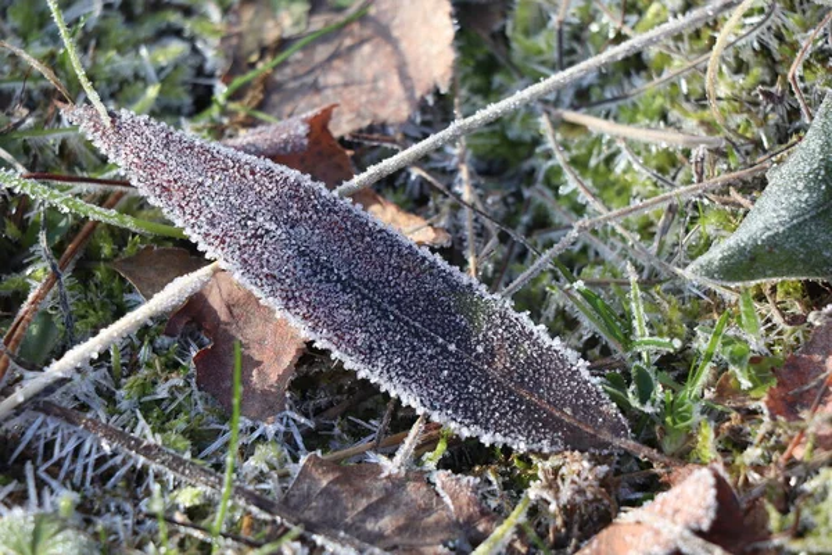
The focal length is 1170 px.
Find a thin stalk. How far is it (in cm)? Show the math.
Position in the image: (624, 214)
Endpoints: (502, 292), (766, 164)
Size in pixels = sqrt((766 - 502)^2 + (292 - 164)^2) = 293 px
Actual size ≈ 3.5 cm
Depth = focal length * actual size / size in pixels = 1170 * 3.5 / 293 = 14.0 cm
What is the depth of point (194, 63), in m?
0.173
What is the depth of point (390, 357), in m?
0.126
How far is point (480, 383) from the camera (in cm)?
12.5
